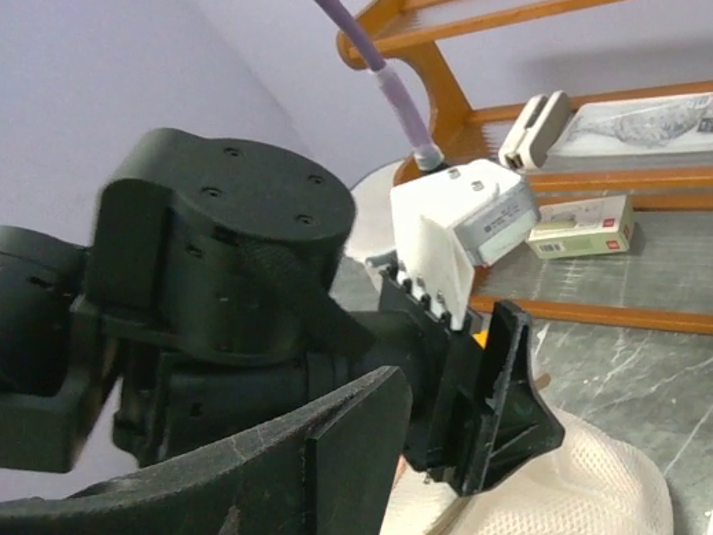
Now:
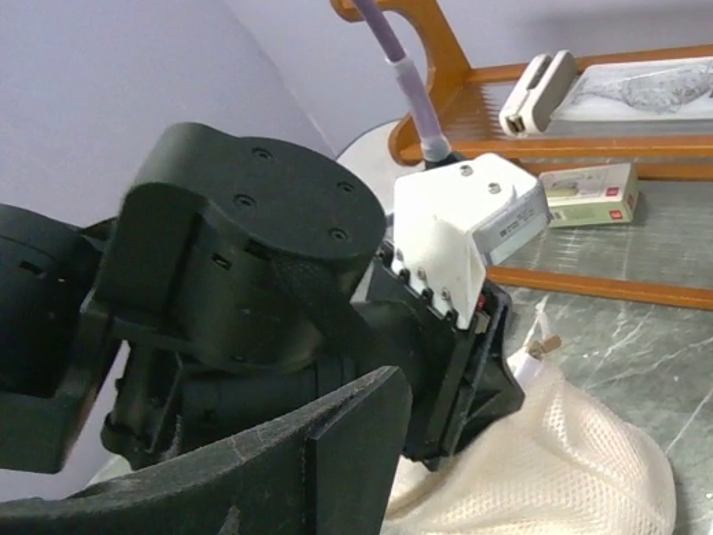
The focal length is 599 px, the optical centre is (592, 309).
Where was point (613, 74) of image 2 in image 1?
[606, 112]
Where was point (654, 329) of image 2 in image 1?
[651, 354]
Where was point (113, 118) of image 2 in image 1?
hidden
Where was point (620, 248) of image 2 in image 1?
[617, 276]
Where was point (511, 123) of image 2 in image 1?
[510, 160]
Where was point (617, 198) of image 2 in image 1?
[613, 229]
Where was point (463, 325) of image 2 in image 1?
moved
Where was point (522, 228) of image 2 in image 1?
moved
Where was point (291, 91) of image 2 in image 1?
[299, 134]
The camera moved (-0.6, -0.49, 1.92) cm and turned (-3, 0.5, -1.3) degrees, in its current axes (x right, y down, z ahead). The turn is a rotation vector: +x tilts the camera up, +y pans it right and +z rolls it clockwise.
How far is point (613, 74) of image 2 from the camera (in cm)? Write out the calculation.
Same point in image 1: (606, 112)
Lens distortion: small
Corrected for the turn = (606, 112) rotated by (3, -0.5, 1.3) degrees = (606, 77)
Parallax in x = 606 - 613 = -7 px, too small to triangulate
Estimated depth: about 55.0 cm
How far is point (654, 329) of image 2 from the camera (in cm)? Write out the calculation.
Same point in image 1: (651, 354)
Lens distortion: small
Corrected for the turn = (651, 354) rotated by (3, -0.5, 1.3) degrees = (645, 324)
Parallax in x = 645 - 654 = -9 px, too small to triangulate
Estimated depth: about 55.6 cm
